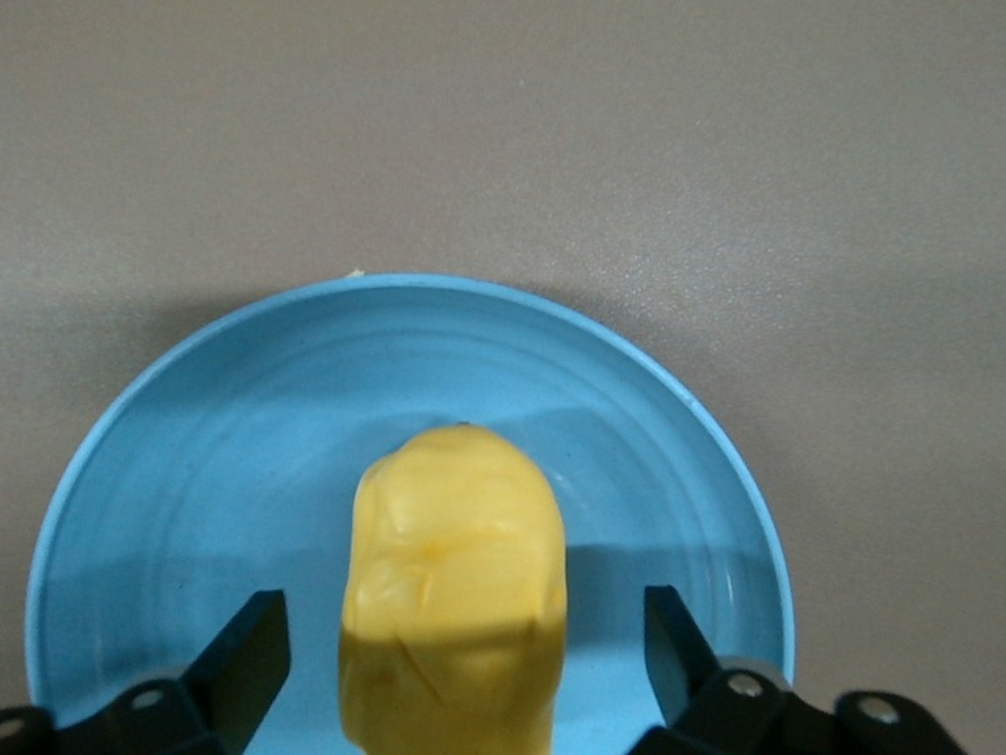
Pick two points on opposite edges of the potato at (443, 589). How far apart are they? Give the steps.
True size ≈ 4.7 cm
Edges: (346, 589), (566, 589)
Size in pixels = 566 − 346 = 220 px
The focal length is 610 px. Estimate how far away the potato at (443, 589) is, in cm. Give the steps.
Depth = focal length × true size / size in pixels = 610 × 4.7 / 220 = 13.0 cm
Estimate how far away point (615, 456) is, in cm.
17.0
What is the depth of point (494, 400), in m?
0.170
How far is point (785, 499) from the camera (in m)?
0.181
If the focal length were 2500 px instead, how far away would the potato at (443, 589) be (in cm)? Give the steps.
Depth = focal length × true size / size in pixels = 2500 × 4.7 / 220 = 53.4 cm
